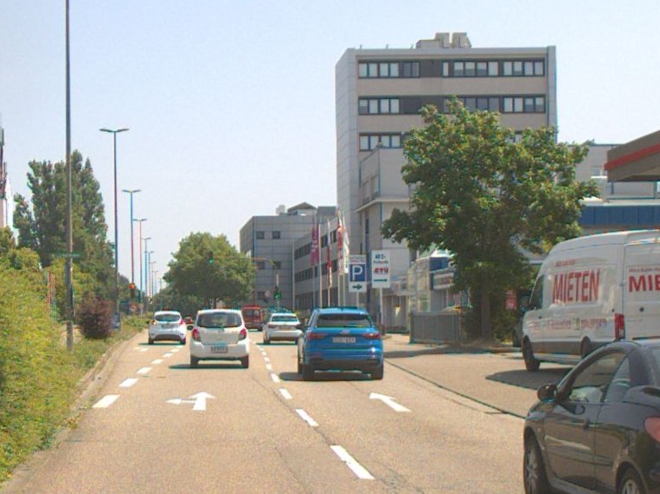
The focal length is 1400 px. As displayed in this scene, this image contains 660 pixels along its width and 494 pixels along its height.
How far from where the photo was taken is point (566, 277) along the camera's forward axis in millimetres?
29795

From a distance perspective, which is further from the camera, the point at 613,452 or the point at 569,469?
the point at 569,469

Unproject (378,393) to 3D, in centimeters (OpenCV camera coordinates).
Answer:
(88, 257, 2577)

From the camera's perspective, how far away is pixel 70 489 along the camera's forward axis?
11820 millimetres

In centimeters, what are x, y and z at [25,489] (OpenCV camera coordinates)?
(-257, 195, 1164)

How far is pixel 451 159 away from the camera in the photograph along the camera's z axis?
4770cm

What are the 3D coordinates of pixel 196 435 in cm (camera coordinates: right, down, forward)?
(-165, 223, 1727)

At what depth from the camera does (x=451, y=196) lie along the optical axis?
4698cm

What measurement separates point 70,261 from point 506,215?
57.6ft

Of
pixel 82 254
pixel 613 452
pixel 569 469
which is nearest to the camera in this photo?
pixel 613 452

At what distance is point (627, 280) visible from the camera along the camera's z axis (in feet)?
87.5

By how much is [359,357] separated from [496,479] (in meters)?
18.0

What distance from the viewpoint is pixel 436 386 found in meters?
28.6

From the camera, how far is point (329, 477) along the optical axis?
1308 centimetres

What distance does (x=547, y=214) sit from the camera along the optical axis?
156 ft

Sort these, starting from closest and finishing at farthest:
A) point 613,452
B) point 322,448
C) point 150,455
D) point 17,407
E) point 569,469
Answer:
point 613,452 → point 569,469 → point 17,407 → point 150,455 → point 322,448

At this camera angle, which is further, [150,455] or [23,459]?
[150,455]

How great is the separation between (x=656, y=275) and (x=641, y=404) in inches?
705

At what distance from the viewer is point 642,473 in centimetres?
913

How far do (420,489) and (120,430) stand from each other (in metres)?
6.35

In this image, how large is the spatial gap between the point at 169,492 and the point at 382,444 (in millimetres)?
4985

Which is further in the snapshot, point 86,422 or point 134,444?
point 86,422

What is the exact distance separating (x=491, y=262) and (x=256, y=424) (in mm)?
29328
